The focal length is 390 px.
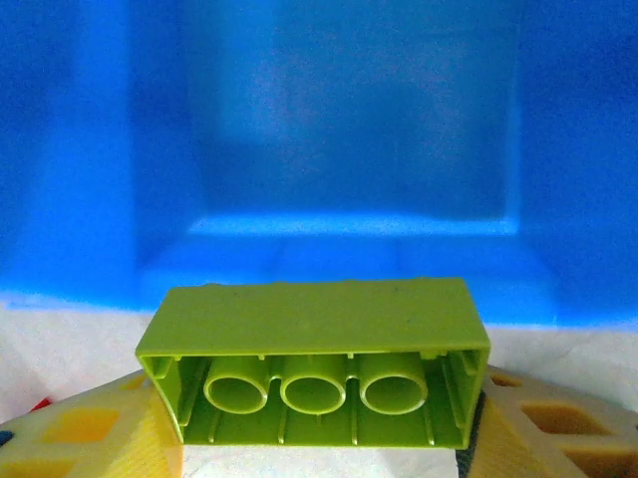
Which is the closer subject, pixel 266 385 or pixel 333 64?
pixel 266 385

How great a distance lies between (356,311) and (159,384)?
41mm

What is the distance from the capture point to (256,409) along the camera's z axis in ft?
0.273

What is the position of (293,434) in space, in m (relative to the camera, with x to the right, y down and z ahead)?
(-0.005, 0.044, 0.087)

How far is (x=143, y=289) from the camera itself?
0.128 m

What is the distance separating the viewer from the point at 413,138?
152 millimetres

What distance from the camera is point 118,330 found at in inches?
7.98

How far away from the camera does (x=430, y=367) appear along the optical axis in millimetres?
90

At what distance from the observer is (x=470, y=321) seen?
0.237 feet

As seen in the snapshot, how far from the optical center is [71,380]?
0.714 feet

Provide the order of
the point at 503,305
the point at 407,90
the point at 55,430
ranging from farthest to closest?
1. the point at 407,90
2. the point at 503,305
3. the point at 55,430

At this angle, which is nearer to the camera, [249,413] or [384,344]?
[384,344]

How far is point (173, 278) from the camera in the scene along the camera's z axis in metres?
0.126

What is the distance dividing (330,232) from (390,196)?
0.094 feet

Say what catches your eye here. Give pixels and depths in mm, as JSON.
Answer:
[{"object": "lime green brick", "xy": [315, 363], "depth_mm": 78}]

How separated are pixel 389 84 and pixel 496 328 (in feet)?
0.374

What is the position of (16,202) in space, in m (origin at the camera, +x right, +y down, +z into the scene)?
(-0.082, -0.010, 0.107)

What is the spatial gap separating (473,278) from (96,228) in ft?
0.383
